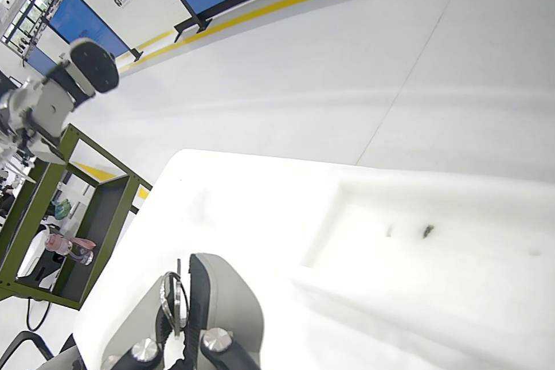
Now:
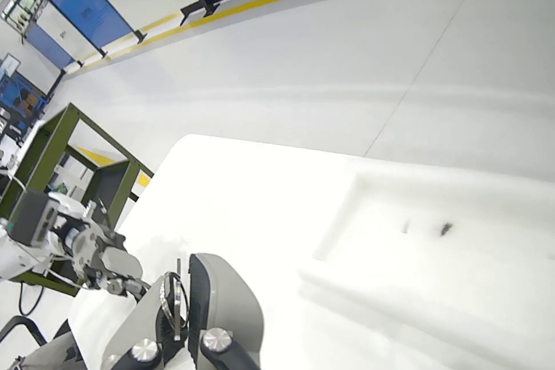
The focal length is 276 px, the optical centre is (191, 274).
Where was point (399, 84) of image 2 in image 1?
[390, 87]
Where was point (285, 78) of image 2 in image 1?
[278, 88]
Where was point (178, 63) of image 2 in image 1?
[174, 79]
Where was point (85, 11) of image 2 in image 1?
[82, 33]
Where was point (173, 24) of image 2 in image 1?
[168, 41]
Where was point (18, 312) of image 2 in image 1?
[26, 328]
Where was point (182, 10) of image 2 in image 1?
[176, 27]
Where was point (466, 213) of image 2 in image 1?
[450, 215]
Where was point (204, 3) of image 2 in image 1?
[197, 19]
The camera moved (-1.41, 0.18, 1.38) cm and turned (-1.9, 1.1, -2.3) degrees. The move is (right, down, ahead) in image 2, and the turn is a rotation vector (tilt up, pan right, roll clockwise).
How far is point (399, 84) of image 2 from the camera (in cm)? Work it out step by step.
Same point in image 1: (390, 87)
Lens distortion: too large to triangulate
Depth by eye ≈ 101.9 cm
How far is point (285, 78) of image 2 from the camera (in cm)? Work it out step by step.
Same point in image 1: (278, 88)
Lens distortion: too large to triangulate
Depth by eye ≈ 141.8 cm
